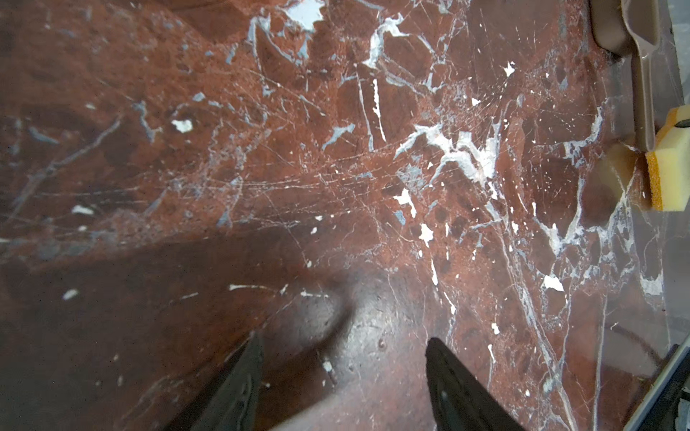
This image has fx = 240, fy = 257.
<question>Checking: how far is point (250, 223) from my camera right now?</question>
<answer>About 10.3 centimeters.</answer>
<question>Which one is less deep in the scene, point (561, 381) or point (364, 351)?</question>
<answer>Point (364, 351), it seems.</answer>
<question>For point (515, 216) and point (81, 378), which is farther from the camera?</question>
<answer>Point (515, 216) sits farther back.</answer>
